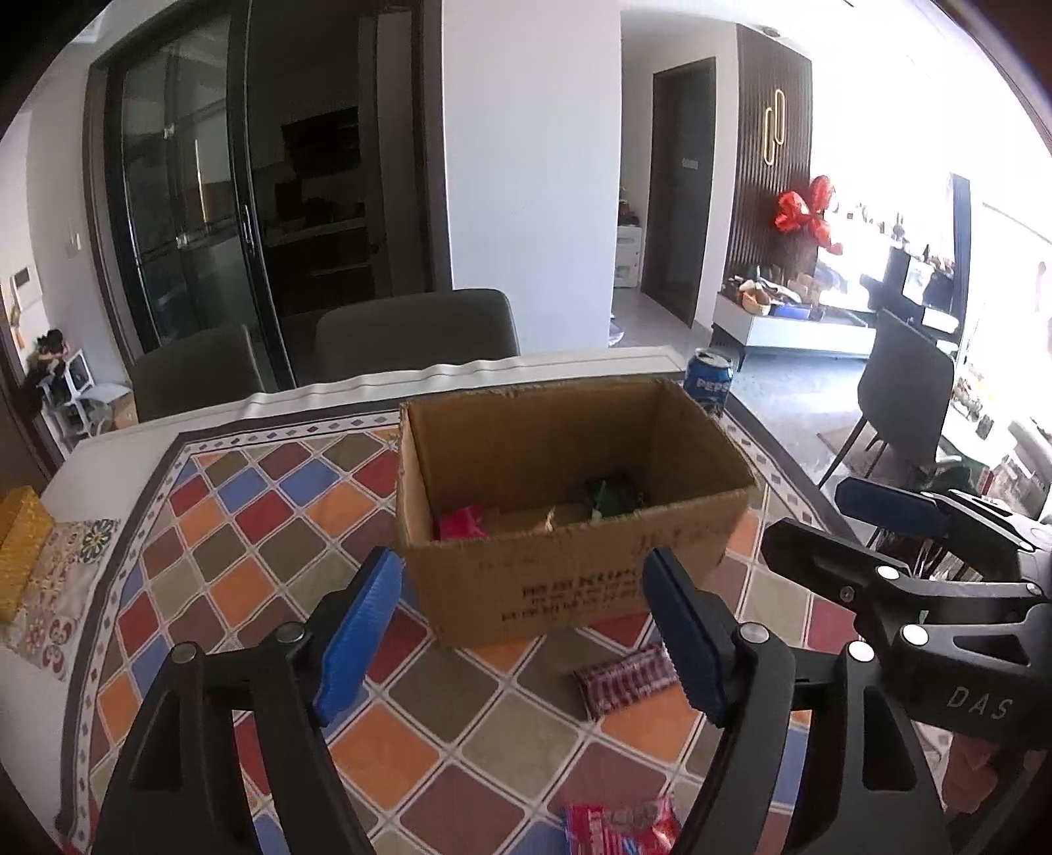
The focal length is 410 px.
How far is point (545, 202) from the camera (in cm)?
117.3
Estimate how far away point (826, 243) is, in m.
1.745
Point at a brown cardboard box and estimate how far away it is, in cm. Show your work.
Pixel: (524, 449)
Edge pixels: (560, 383), (588, 624)
Size in the image = √((588 − 560)² + (624 − 383)²) = 243 px
Physical size ≈ 19.7 cm
Depth = focal length × physical size ÷ size in the image = 410 × 19.7 ÷ 243 = 33.2 cm
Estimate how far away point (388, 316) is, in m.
0.665
